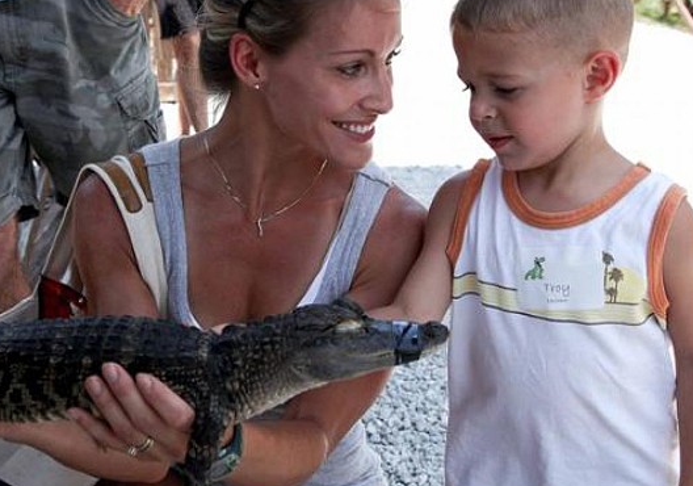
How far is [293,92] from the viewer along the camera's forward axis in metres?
2.29

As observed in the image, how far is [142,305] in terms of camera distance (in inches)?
89.5

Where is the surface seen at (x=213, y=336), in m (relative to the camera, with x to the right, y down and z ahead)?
(-0.25, 0.17, 2.03)

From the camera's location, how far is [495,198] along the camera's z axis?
7.15ft

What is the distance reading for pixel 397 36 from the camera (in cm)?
233

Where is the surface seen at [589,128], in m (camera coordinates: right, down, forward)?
(0.47, -0.22, 2.11)

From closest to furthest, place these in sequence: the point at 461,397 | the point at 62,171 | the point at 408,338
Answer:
the point at 408,338, the point at 461,397, the point at 62,171

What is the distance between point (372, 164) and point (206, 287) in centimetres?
48

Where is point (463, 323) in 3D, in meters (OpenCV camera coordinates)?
(0.24, 0.16, 2.22)

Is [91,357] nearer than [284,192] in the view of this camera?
Yes

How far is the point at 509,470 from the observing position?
7.09 feet

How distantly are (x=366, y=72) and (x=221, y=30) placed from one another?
1.29 ft

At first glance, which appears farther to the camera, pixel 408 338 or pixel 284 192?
pixel 284 192

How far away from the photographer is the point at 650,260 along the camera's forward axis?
2.02 meters

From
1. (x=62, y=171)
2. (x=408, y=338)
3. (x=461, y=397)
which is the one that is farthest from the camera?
(x=62, y=171)

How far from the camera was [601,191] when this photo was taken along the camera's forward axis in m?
2.09

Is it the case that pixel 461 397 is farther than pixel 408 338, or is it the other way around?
pixel 461 397

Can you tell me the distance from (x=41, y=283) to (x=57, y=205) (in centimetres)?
152

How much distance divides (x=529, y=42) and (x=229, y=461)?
953 mm

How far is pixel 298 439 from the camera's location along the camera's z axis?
2211 millimetres

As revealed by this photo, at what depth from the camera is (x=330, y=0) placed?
7.40ft

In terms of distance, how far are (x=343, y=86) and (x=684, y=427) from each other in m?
0.94

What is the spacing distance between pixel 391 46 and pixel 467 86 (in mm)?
281
